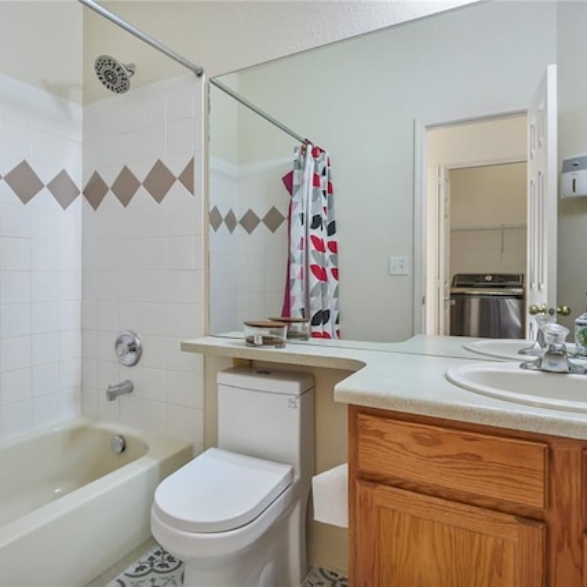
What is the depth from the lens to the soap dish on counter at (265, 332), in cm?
175.3
